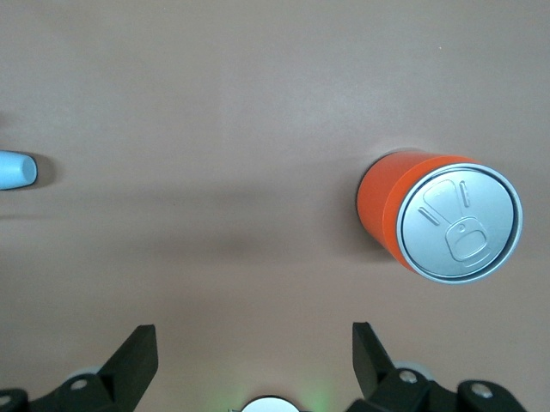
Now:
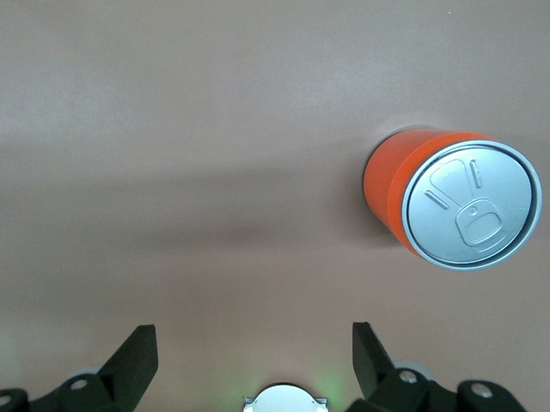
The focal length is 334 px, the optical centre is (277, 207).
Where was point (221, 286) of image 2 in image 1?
[213, 295]
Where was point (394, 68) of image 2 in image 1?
[389, 94]
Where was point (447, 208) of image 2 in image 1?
[438, 224]
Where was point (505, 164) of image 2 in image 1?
[491, 186]
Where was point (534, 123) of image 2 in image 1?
[514, 151]
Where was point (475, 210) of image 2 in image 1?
[463, 228]
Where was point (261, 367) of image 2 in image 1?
[249, 379]
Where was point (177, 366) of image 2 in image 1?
[163, 377]
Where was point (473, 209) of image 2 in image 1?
[462, 227]
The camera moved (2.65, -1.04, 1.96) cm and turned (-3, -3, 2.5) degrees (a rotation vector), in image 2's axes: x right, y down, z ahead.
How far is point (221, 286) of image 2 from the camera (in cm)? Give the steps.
In image 1: (213, 295)
Lens distortion: small
With the camera's turn undone = (213, 295) rotated by (3, 3, -2.5) degrees = (235, 278)
Parallax in x = 235 − 221 = 14 px
Pixels from centre = 235 − 277 = -42 px
Depth = (focal length × move right − pixels from centre × move ahead) ÷ parallax = (334 × 2.65 − (-42) × 1.96) ÷ 14 = (885.1 − (-82.32)) ÷ 14 = 967.42 ÷ 14 = 69.1 cm
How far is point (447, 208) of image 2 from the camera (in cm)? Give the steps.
In image 1: (438, 224)
Lens distortion: small
With the camera's turn undone = (438, 224) rotated by (3, 3, -2.5) degrees = (460, 199)
Parallax in x = 460 − 447 = 13 px
Pixels from centre = 460 − 277 = 183 px
Depth = (focal length × move right − pixels from centre × move ahead) ÷ parallax = (334 × 2.65 − 183 × 1.96) ÷ 13 = (885.1 − 358.68) ÷ 13 = 526.42 ÷ 13 = 40.5 cm
